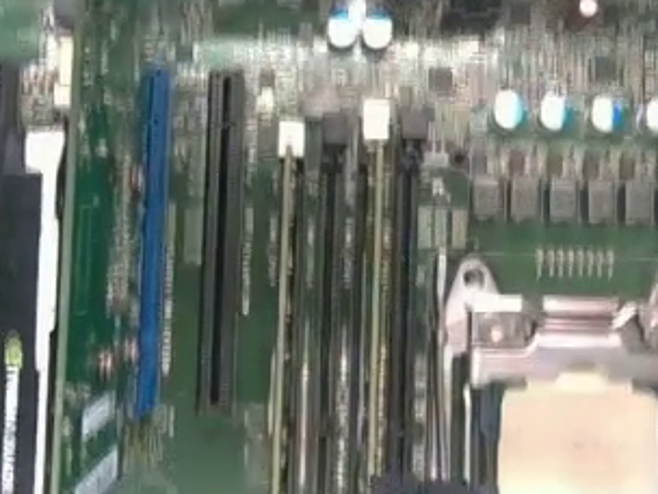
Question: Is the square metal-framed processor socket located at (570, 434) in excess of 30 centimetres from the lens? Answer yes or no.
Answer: No

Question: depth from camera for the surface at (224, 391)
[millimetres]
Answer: 231 millimetres

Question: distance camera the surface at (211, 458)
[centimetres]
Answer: 23 centimetres

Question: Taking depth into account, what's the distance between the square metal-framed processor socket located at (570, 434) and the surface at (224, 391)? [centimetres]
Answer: 9 centimetres

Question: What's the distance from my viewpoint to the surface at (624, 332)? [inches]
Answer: 9 inches

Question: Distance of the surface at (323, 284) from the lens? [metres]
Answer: 0.23 metres

